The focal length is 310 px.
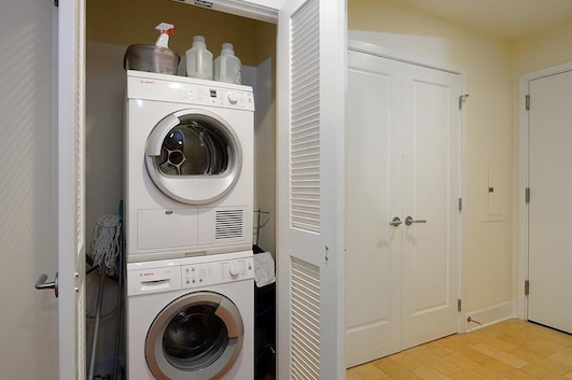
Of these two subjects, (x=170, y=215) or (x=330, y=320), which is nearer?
(x=330, y=320)

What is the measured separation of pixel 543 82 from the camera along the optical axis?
9.22ft

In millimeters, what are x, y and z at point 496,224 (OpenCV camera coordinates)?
(1853, 311, 2872)

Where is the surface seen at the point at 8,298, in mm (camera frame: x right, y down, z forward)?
(-1028, 403, 1089)

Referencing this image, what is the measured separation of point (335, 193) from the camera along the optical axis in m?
1.13

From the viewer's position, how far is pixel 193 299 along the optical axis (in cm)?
144

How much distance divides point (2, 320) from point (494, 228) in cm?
339

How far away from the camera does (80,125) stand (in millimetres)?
1026

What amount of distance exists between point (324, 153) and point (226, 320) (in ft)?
3.09

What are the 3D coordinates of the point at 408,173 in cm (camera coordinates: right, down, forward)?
(89, -11, 233)

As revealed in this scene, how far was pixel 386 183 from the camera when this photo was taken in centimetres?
222

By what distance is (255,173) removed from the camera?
2.33 meters

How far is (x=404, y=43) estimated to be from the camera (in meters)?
2.35

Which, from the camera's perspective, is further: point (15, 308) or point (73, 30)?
point (15, 308)

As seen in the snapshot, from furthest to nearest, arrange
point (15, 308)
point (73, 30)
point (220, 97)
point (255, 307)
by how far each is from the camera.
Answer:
point (255, 307) > point (220, 97) > point (15, 308) > point (73, 30)

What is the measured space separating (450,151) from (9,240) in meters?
2.78

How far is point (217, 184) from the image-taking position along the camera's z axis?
153 cm

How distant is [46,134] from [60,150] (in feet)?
1.83

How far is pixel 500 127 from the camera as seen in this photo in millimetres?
2907

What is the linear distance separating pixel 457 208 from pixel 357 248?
1055mm

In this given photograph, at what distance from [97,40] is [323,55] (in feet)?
4.97

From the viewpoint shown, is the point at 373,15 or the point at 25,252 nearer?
the point at 25,252

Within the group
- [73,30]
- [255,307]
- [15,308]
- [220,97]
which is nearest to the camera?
[73,30]
